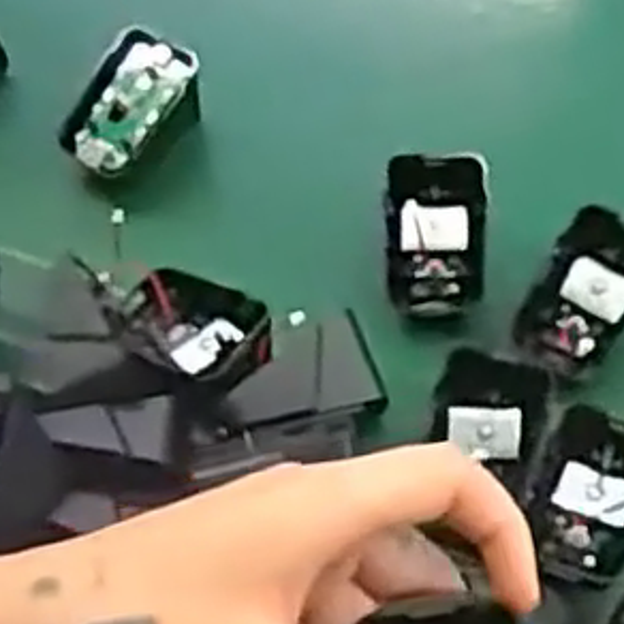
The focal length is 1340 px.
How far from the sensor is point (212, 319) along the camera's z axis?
1.843 feet

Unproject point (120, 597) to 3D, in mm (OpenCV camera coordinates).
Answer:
(-47, 71, 333)

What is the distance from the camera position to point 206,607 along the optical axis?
0.33 m

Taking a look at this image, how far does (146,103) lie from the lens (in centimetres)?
62.8

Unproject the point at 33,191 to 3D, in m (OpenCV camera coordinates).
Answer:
(-0.142, -0.061, 0.689)

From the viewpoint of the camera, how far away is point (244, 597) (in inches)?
13.00

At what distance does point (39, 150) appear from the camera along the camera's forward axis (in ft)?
2.25

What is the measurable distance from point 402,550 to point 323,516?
37 millimetres

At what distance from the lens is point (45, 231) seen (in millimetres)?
693

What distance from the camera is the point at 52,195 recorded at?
69.0cm

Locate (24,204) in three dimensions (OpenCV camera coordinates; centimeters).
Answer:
(-14.7, -5.5, 69.0)

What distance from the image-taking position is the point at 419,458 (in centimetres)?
35.6

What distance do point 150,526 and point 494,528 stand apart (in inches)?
3.57

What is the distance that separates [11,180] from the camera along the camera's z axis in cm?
68.8
